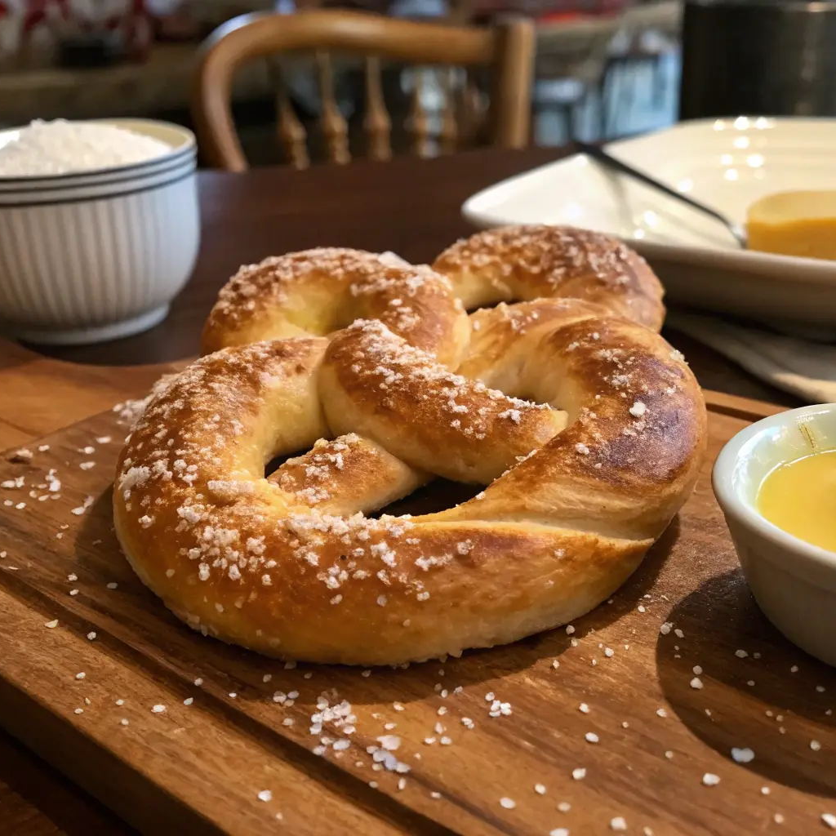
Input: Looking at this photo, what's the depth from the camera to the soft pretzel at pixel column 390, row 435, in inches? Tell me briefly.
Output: 14.8 inches.
